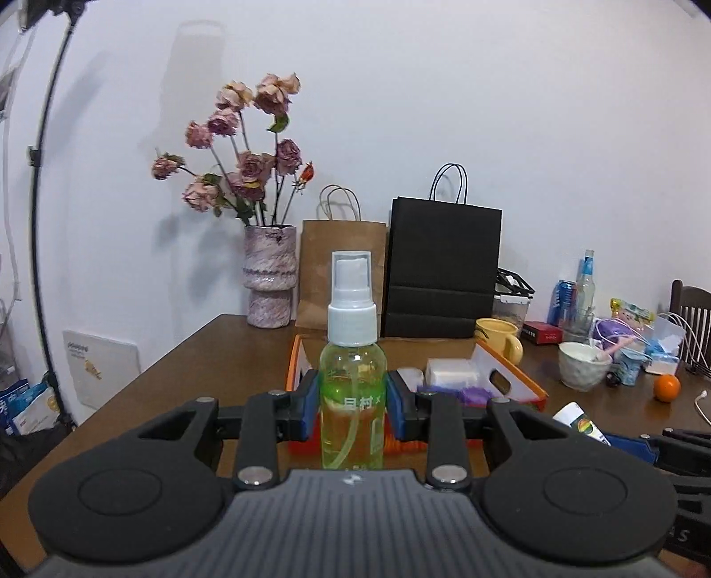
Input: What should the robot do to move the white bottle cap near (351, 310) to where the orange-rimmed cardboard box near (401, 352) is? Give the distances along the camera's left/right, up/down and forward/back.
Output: right by 8.0 cm, down by 8.9 cm, forward by 42.5 cm
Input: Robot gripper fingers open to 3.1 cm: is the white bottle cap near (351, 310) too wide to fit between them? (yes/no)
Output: no
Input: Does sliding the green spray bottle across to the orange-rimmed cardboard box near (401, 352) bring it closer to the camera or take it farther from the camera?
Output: farther
